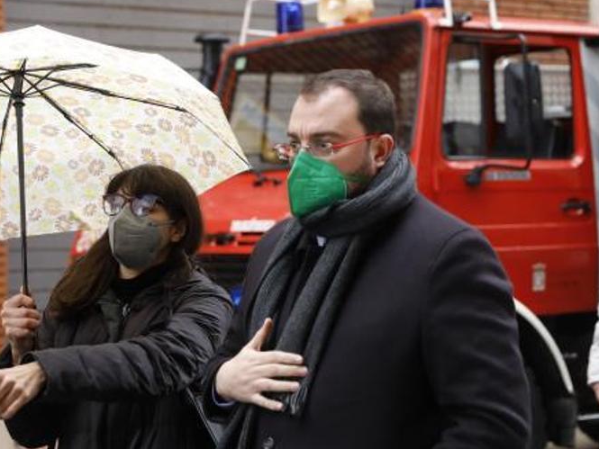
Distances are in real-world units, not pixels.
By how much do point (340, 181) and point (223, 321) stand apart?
37.1 inches

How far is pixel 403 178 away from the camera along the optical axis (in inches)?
117

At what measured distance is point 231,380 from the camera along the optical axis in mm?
2950

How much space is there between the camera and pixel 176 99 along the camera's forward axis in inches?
158

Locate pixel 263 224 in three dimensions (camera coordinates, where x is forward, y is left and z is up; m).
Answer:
(6.86, 0.16, 0.00)

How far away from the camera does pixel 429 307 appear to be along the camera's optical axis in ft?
9.32

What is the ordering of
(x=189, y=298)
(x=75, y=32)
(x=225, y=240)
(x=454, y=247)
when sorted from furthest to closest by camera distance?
(x=75, y=32)
(x=225, y=240)
(x=189, y=298)
(x=454, y=247)

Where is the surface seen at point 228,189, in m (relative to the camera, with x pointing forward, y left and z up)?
(7.45, 0.35, 0.17)

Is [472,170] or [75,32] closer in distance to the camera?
[472,170]

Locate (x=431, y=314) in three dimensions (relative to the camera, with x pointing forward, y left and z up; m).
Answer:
(2.83, -0.25, -0.17)

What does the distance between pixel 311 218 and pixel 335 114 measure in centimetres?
21

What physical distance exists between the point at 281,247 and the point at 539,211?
4338 millimetres

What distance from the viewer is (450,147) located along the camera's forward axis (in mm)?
7051

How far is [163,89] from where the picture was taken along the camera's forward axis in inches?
158

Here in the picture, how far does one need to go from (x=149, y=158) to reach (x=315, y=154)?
128 centimetres

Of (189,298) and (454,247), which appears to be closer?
(454,247)

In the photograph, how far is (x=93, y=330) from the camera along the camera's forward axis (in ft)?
12.1

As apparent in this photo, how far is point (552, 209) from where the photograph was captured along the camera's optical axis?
7.38 m

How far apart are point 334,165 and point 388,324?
1.09 ft

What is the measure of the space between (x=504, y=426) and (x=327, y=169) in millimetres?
597

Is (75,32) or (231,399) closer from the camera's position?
(231,399)

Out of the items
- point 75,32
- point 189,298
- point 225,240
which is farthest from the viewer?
point 75,32

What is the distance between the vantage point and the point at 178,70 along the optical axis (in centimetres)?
417
